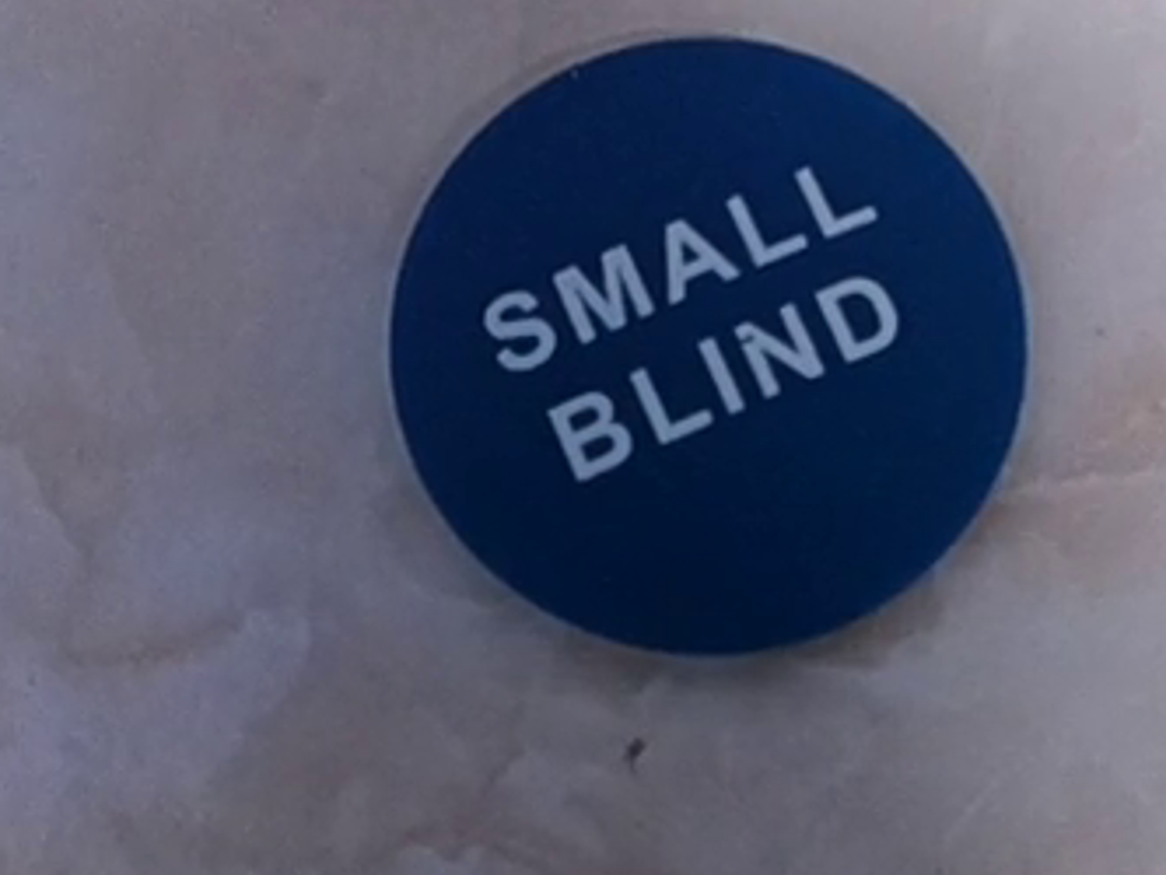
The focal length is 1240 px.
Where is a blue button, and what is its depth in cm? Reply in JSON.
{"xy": [712, 316], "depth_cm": 9.2}
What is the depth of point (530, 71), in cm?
9.5
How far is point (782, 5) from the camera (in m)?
0.10
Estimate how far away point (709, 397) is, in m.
0.09
